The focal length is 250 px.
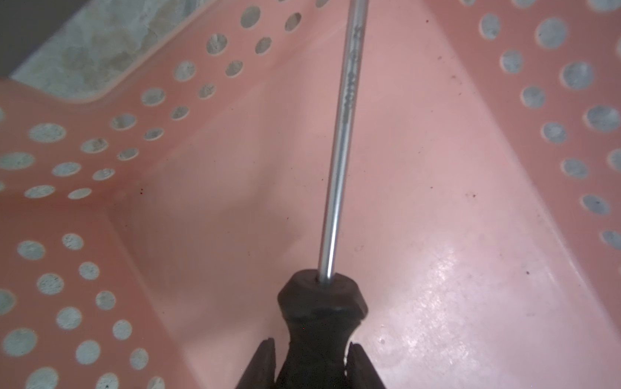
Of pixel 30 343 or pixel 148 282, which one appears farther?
pixel 148 282

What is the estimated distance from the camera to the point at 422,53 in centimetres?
11.7

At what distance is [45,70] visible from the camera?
142 millimetres

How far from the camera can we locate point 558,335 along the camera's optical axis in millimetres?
115

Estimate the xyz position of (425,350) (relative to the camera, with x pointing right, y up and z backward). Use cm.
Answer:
(5.7, -7.2, -12.1)

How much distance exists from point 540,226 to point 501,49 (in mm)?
76

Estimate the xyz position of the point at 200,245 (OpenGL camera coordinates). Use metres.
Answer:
(-0.057, -0.025, -0.129)

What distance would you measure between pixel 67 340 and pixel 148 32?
14.2 centimetres

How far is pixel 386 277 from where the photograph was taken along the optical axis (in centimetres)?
12.2

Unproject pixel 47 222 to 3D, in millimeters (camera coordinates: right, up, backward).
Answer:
(-120, -12, -113)

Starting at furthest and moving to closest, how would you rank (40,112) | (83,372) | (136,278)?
(136,278) → (83,372) → (40,112)

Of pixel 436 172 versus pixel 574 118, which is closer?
pixel 574 118

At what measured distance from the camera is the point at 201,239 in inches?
5.08

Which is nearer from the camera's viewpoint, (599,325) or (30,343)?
(30,343)

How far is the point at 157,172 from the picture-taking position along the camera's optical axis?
13.0 cm

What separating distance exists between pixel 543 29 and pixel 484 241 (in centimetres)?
8.0

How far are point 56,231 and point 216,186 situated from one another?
0.073m

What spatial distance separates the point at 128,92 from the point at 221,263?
8.0cm

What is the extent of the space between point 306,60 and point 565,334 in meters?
0.172

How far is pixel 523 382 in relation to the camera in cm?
11.7

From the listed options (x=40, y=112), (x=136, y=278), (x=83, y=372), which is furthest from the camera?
(x=136, y=278)

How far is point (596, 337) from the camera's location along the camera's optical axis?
114 mm

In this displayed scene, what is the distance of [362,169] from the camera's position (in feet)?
0.398
